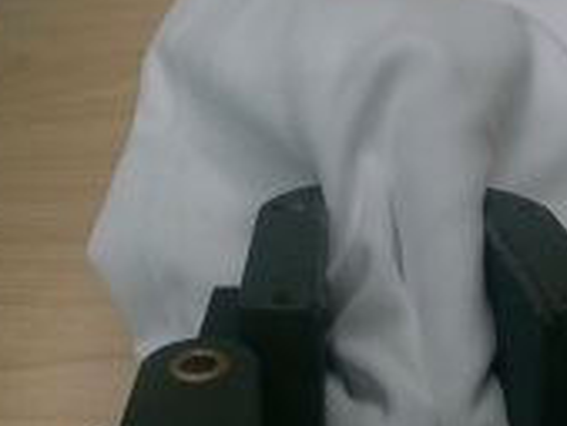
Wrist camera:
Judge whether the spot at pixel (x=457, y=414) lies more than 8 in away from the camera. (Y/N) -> N
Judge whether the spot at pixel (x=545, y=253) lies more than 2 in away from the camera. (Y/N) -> Y
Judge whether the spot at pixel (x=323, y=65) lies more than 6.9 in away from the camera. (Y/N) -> N
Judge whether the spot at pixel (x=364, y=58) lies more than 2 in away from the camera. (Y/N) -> Y
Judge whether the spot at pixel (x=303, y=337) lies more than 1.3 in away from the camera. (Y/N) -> Y
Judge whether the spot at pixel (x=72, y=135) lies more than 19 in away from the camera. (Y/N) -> N
